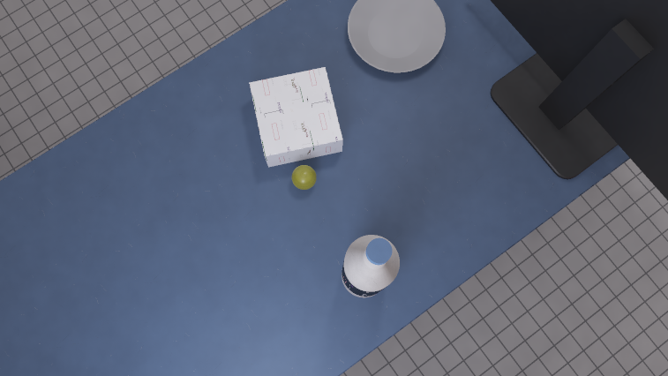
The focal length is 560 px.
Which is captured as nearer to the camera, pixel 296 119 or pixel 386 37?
pixel 296 119

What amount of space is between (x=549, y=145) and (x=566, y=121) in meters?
0.052

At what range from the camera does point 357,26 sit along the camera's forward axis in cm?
104.9

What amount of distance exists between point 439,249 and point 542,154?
251 mm

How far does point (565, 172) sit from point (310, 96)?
0.464 meters

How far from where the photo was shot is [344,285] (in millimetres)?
935

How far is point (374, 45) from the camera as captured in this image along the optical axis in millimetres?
1051

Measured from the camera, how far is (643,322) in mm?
1585

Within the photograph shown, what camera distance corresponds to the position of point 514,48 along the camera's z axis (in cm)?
105.7

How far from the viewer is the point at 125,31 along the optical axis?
70.59 inches

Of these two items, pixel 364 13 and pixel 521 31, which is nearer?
pixel 521 31

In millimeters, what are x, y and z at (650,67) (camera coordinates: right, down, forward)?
(432, -164, 775)

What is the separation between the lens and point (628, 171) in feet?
5.557

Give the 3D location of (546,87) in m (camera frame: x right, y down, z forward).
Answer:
(0.385, -0.181, 1.027)

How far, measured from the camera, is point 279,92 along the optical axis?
962mm

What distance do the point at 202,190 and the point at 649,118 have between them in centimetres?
71.9

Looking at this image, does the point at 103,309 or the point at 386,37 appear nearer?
the point at 103,309
